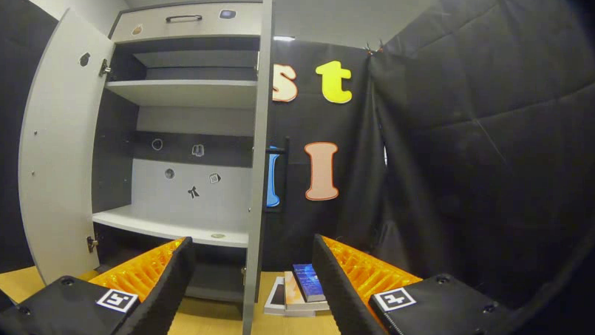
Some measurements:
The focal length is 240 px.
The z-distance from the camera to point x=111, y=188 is 58.6 cm.
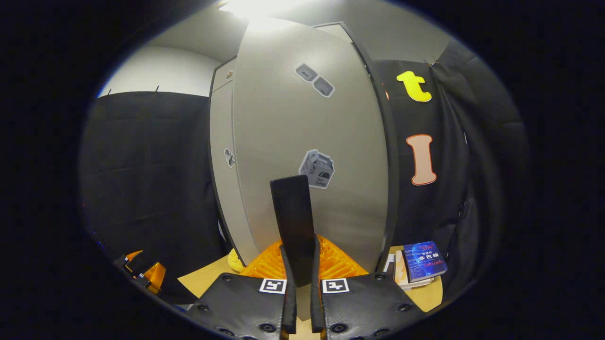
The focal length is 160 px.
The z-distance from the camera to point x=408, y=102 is 62.7 cm.
